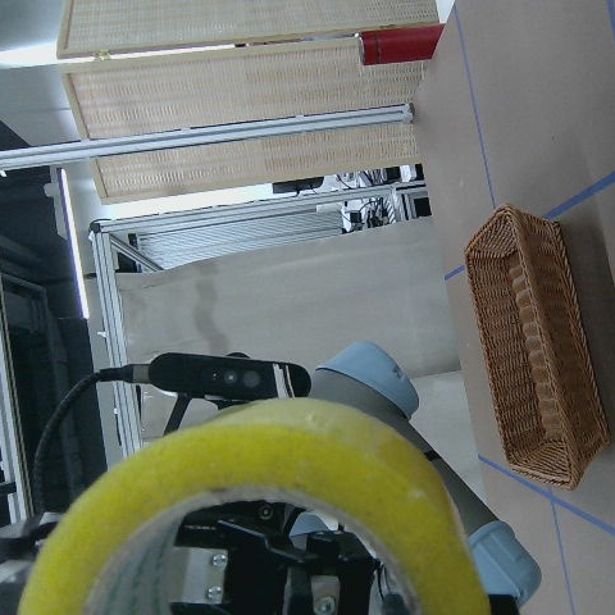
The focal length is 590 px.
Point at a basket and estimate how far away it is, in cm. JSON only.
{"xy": [549, 438], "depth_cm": 84.8}
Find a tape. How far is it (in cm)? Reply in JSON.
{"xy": [313, 454], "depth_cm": 11.4}
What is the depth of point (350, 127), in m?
1.44
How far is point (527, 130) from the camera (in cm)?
77.7
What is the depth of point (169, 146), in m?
1.38
